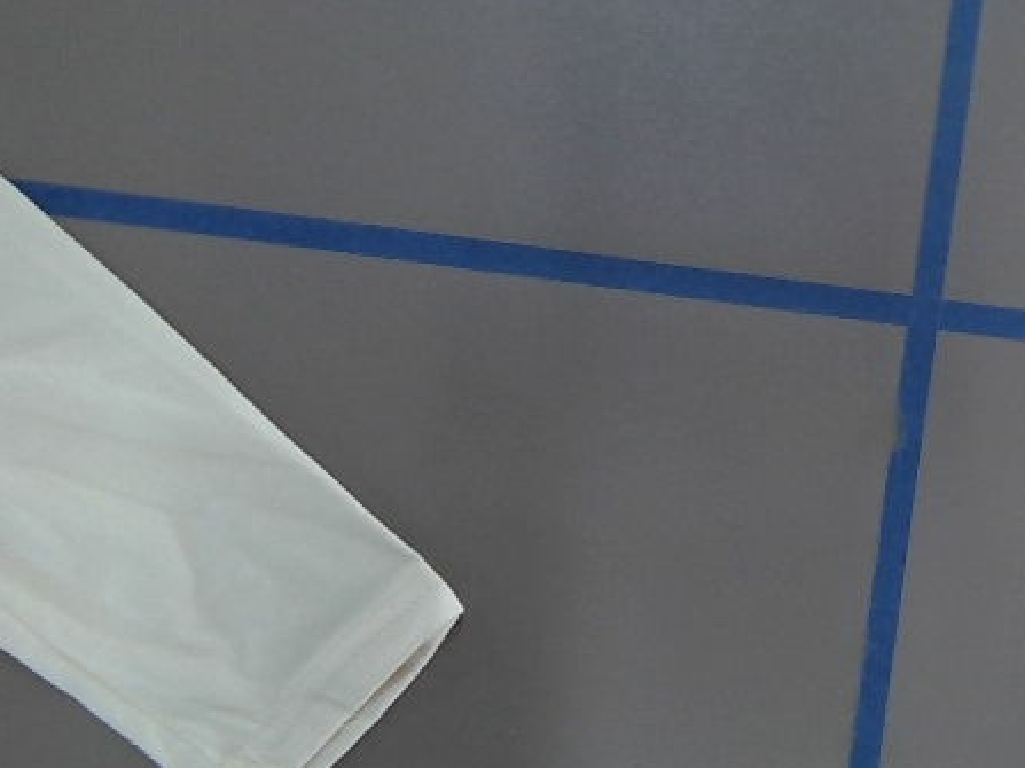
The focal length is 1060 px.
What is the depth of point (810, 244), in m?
0.343
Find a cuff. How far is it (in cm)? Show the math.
Location: (315, 707)
Edge pixels: (303, 671), (367, 729)
Size in pixels = √((367 - 303)² + (729 - 671)²) = 86 px
Actual size ≈ 2.7 cm
Distance = focal length × actual size / size in pixels = 1060 × 2.7 / 86 = 33.3 cm
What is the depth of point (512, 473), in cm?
34.3
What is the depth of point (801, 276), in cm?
34.3
